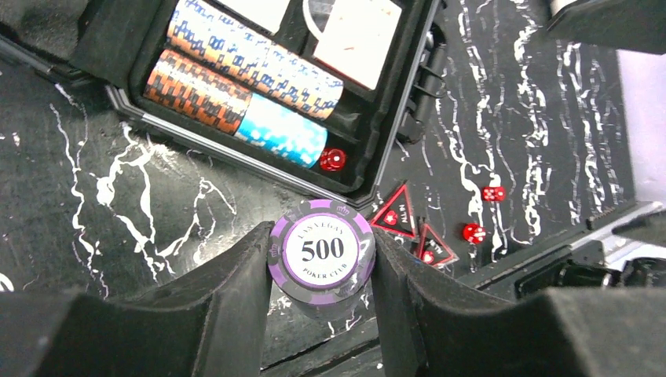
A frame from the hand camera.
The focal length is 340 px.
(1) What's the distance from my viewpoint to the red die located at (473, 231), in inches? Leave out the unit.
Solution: 15.7
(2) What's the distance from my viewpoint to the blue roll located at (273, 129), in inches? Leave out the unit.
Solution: 10.3
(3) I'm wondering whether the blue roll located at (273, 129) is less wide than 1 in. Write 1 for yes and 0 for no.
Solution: 0
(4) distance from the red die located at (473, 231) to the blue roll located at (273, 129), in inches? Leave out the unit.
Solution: 10.7
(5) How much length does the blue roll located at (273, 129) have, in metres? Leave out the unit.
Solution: 0.066
